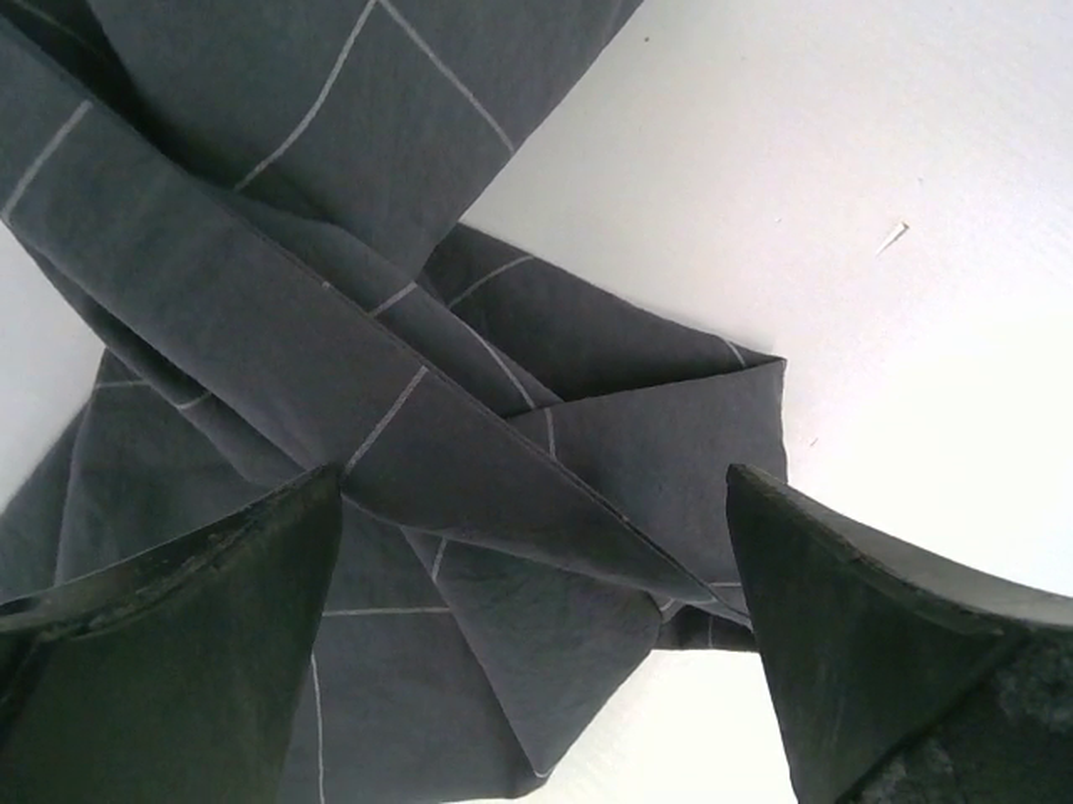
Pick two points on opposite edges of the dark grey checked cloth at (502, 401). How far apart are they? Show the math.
Real size ≈ 24.5 cm
Edges: (89, 401), (778, 401)
Size in pixels = 778 - 89 = 689 px
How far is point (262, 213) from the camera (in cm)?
15.1
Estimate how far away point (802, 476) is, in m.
0.23
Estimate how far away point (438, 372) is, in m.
0.15
